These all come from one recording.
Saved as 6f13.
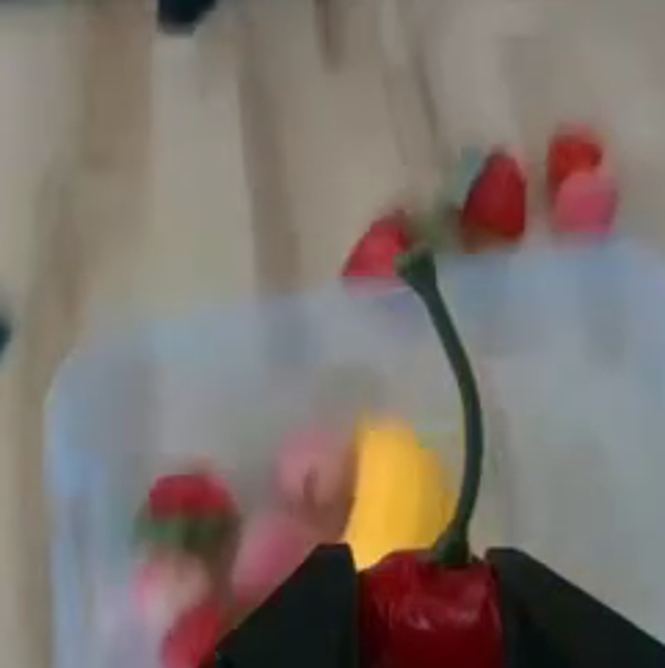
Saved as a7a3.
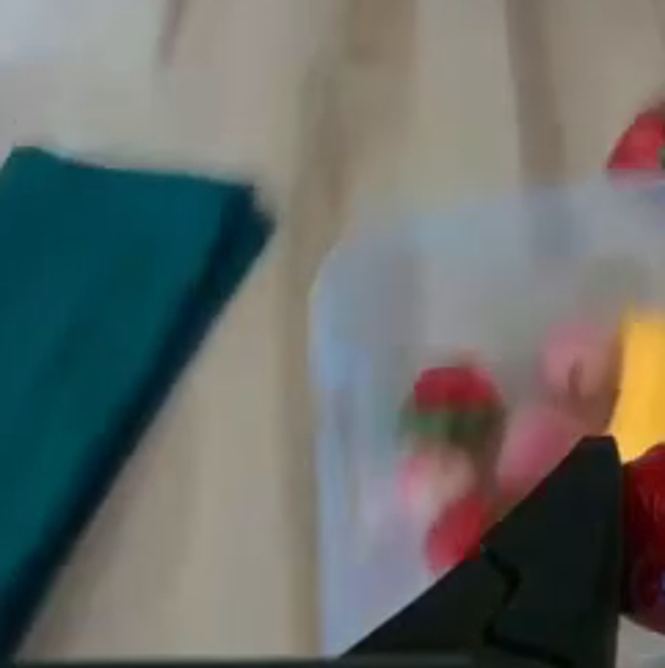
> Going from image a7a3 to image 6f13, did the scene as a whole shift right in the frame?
no
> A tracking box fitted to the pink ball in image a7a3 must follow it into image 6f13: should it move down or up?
down
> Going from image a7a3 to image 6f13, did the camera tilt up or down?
up
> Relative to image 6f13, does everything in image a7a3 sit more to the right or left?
right
